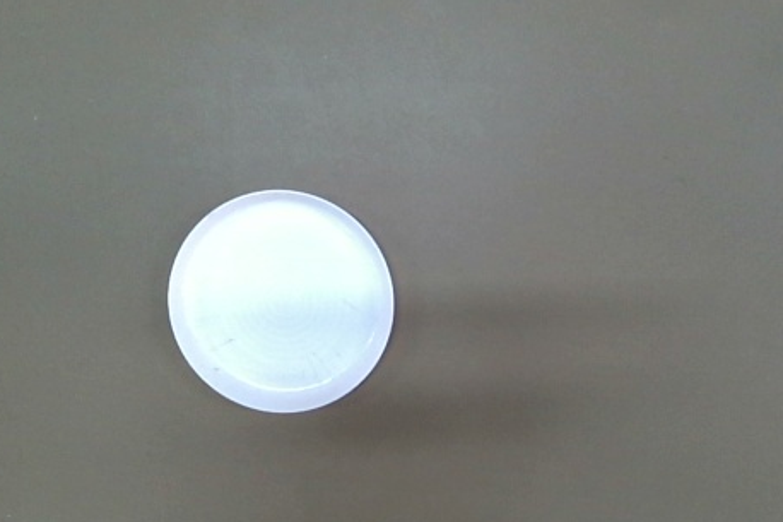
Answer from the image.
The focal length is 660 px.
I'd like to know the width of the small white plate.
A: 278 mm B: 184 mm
B
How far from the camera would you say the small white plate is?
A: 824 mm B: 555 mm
B
